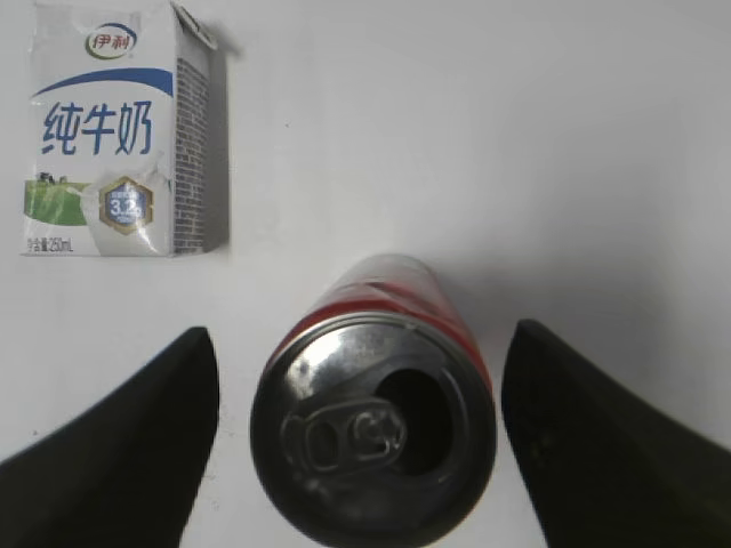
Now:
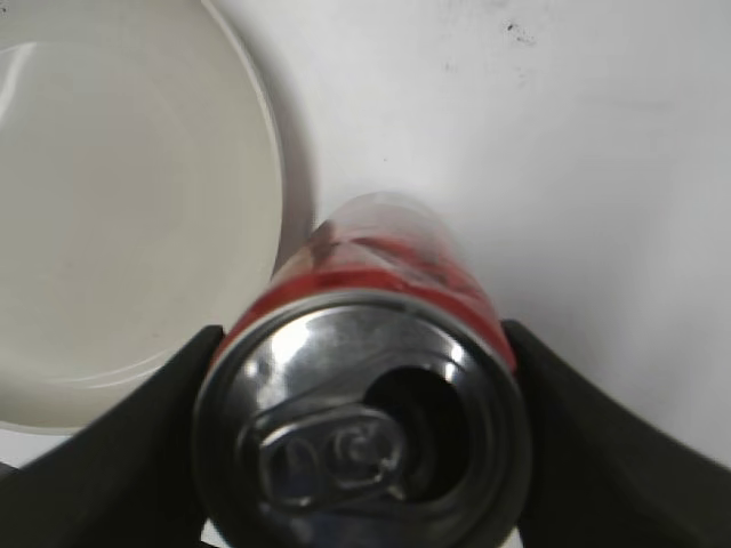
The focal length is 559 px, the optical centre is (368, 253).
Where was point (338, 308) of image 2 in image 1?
moved
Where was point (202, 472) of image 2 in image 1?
on the gripper
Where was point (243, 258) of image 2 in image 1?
out of view
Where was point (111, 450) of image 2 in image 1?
on the gripper
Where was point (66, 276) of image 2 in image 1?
out of view
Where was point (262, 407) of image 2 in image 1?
moved
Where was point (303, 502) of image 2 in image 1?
moved
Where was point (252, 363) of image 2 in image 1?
moved
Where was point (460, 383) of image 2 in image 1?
moved
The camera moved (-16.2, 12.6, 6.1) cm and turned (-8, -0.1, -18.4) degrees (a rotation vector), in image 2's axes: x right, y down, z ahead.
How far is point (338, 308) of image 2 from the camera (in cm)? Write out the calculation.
Same point in image 1: it moved, so can't triangulate
Estimated depth ≈ 8.6 cm
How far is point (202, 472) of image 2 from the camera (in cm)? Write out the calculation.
Same point in image 1: it moves with the camera, so can't triangulate
Estimated depth ≈ 8.7 cm
